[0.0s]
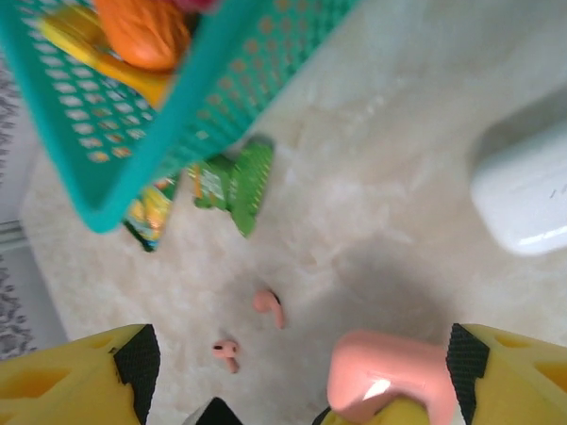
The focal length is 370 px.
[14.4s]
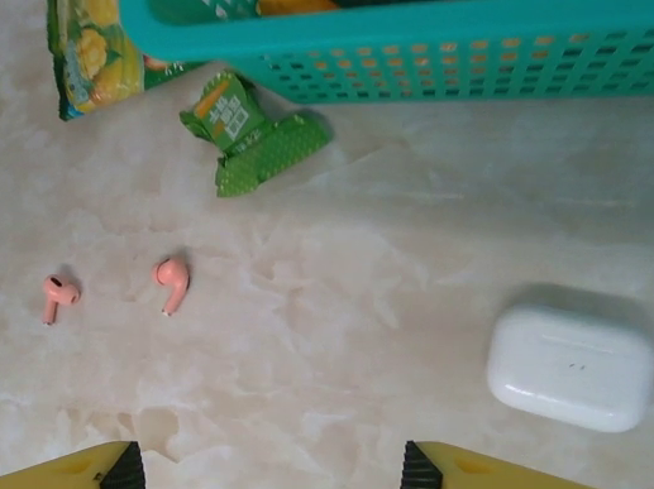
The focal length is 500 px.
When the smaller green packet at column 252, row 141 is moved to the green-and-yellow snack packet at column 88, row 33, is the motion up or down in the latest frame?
up
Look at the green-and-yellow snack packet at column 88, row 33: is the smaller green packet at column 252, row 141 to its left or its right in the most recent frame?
right
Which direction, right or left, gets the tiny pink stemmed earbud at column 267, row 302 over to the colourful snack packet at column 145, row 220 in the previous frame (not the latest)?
left
